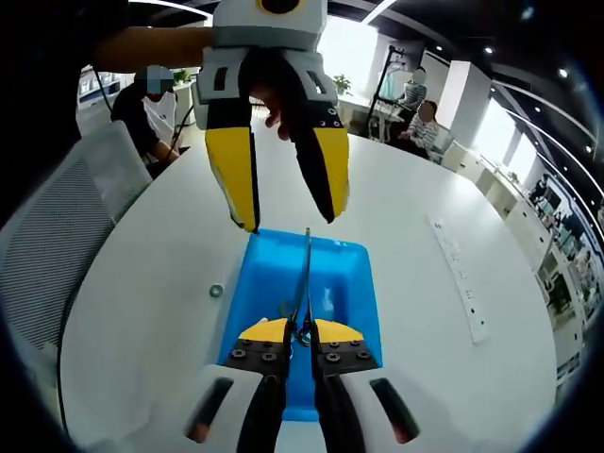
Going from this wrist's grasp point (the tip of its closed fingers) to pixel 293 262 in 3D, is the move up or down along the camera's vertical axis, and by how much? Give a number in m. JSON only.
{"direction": "up", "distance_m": 0.026}

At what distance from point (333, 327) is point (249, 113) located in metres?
0.117

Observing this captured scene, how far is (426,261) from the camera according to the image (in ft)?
0.924

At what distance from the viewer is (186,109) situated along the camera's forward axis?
228.7cm

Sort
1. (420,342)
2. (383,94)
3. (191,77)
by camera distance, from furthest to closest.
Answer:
(191,77)
(383,94)
(420,342)

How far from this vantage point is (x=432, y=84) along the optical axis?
8.231 ft

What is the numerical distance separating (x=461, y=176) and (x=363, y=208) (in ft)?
2.650

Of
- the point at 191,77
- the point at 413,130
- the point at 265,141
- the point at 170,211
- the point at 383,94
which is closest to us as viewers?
the point at 170,211

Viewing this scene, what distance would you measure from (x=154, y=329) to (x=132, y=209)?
0.223 metres

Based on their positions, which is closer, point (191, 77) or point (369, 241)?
point (369, 241)

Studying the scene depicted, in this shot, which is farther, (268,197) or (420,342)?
(268,197)

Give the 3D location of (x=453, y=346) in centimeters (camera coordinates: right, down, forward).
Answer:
(20.3, 15.7, 17.7)

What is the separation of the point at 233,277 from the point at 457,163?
3870 millimetres

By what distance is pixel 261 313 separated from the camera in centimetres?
18.7

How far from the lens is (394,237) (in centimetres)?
30.9

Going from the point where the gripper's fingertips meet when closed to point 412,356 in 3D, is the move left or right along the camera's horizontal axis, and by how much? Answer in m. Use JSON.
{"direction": "right", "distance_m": 0.122}

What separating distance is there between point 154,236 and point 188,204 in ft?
0.261

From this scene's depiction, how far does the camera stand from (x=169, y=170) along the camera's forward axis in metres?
0.339

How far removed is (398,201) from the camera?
395 millimetres

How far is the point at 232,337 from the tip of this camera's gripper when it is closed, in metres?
0.064

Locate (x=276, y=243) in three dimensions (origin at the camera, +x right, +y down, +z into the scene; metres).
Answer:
(-0.027, 0.013, 0.202)

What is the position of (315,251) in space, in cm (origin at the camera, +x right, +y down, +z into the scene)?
(1.3, 2.2, 21.0)

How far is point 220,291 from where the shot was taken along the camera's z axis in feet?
0.640

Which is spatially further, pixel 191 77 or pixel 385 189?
pixel 191 77

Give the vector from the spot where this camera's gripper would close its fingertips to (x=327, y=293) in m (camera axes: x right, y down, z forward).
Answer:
(0.023, 0.009, 0.090)

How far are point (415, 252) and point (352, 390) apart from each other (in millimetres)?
299

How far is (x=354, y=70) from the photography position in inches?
100.25
